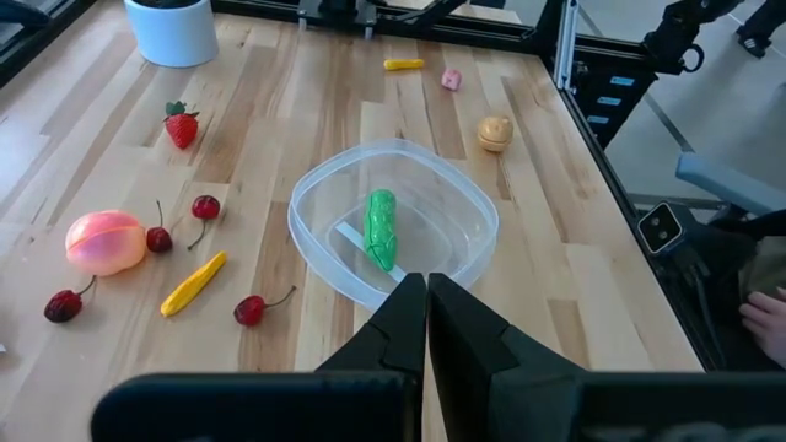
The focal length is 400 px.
Q1. To push the strawberry located at (181, 123) away from the green pepper located at (381, 241), should I put my hand on the left or right side of the strawberry located at (181, 123), as seen from the camera?
A1. Right.

Q2. If a cursor that belongs on the green pepper located at (381, 241) sat on the yellow pepper located at (192, 286) instead, which way would it be off, left or right?
A2. Left.

Q3. If y coordinates were measured upward from the bottom edge of the photo, which of the yellow pepper located at (192, 286) or the strawberry located at (181, 123) would have the larger y?
A3. The strawberry.

Q4. Suppose two grippers wait at opposite side edges of the image. Which one, right or left, has the shorter reach to the yellow pepper located at (192, 286)?
A4. Left.

